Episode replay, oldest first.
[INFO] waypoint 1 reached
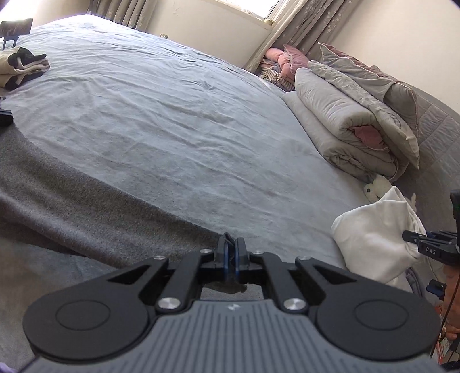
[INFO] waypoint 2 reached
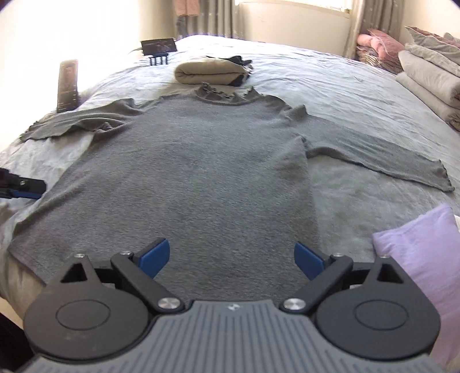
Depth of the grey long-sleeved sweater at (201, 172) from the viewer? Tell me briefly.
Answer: Depth: 10.1 in.
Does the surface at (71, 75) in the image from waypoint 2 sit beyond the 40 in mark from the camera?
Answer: No
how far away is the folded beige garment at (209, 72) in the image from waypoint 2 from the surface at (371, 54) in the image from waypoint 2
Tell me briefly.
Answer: Estimated: 76.0 in.
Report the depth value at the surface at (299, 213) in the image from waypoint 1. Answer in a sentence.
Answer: Its depth is about 13.8 in.
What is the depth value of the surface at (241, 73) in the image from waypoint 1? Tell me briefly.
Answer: About 38.0 in.
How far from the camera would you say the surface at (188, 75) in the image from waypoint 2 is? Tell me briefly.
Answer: 19.7 in from the camera.
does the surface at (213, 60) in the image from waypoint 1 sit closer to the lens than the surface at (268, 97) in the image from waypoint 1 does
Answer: No
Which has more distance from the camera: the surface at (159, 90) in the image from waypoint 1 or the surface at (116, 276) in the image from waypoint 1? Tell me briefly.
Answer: Farther: the surface at (159, 90) in the image from waypoint 1
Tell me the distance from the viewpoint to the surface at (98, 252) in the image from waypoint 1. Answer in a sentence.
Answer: It's about 5.6 in away.
